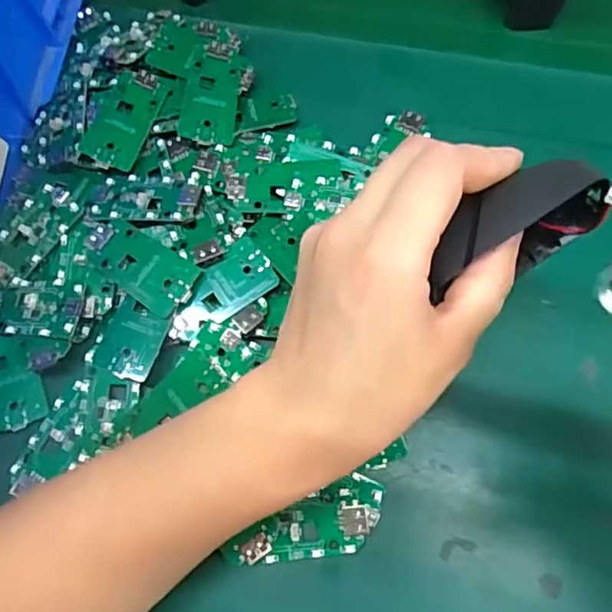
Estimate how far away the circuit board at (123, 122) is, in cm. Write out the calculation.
Endpoints: (153, 74), (106, 168)
Real size: about 6.3 cm
Size in pixels = sqrt((153 - 106)^2 + (168 - 74)^2) = 105 px
Focal length: about 560 px
Distance from the camera = focal length * real size / size in pixels = 560 * 6.3 / 105 = 33.6 cm
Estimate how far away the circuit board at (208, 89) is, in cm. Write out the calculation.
Endpoints: (216, 56), (204, 145)
Real size: about 5.4 cm
Size in pixels = sqrt((216 - 204)^2 + (145 - 56)^2) = 90 px
Distance from the camera = focal length * real size / size in pixels = 560 * 5.4 / 90 = 33.6 cm
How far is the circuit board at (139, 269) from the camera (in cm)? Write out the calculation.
Endpoints: (104, 244), (188, 298)
Real size: about 5.3 cm
Size in pixels = sqrt((188 - 104)^2 + (298 - 244)^2) = 100 px
Distance from the camera = focal length * real size / size in pixels = 560 * 5.3 / 100 = 29.7 cm
